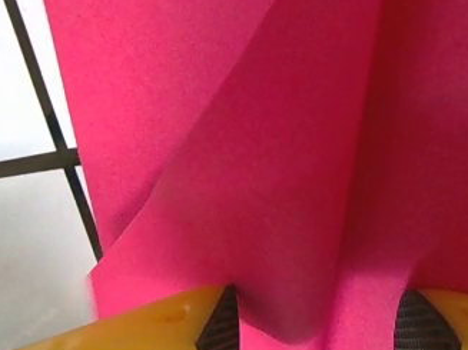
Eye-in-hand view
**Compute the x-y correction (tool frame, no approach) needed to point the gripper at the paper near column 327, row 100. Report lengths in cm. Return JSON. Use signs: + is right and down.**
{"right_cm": 0.0, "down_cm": -3.6}

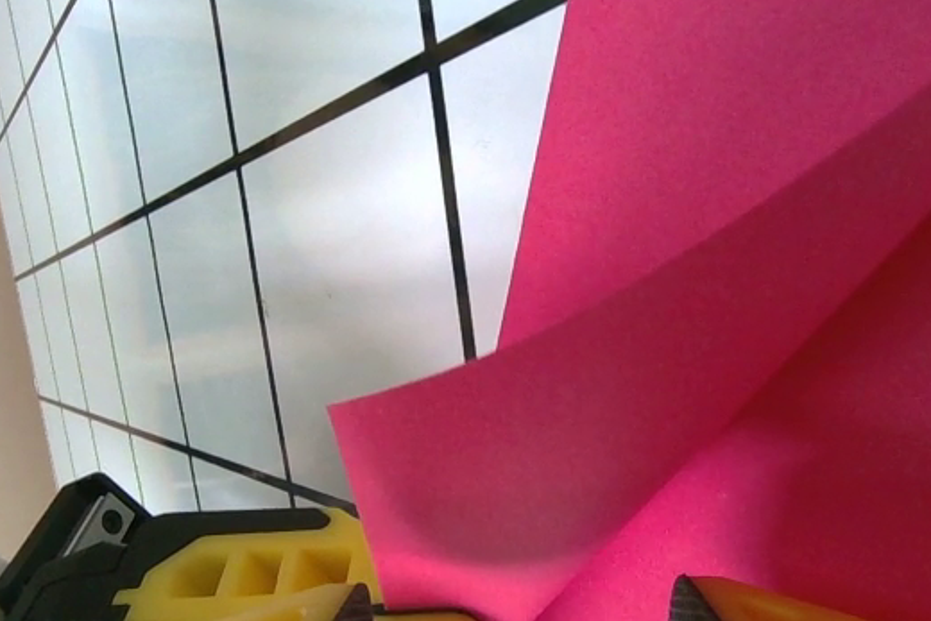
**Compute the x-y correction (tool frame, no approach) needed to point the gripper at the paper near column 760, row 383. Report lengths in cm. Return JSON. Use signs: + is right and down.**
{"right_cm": 3.0, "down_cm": -3.0}

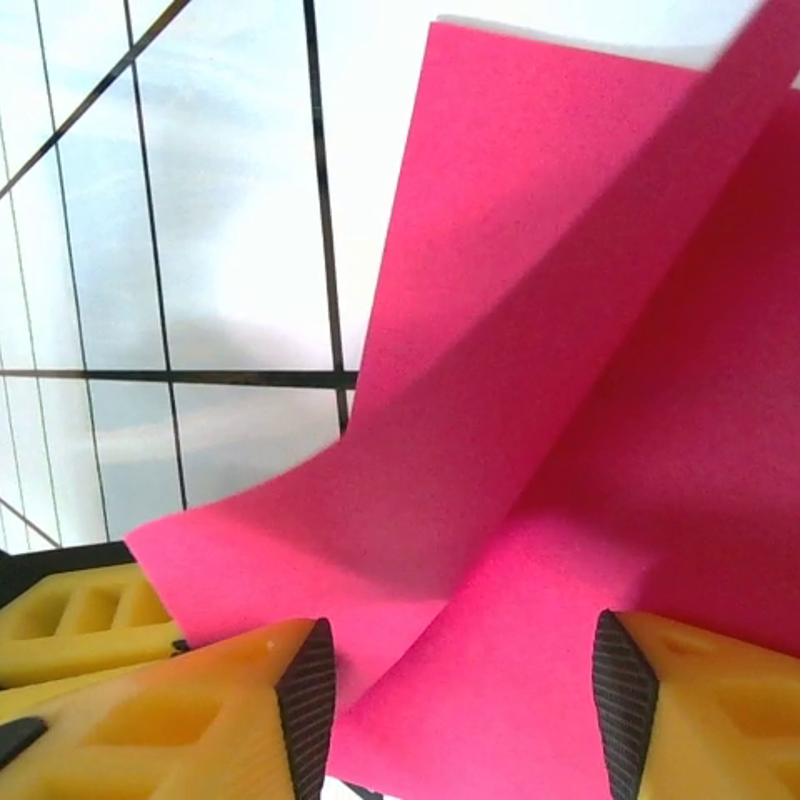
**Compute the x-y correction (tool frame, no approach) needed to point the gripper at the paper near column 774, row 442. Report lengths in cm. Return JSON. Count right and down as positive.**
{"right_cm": 3.6, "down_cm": -3.4}

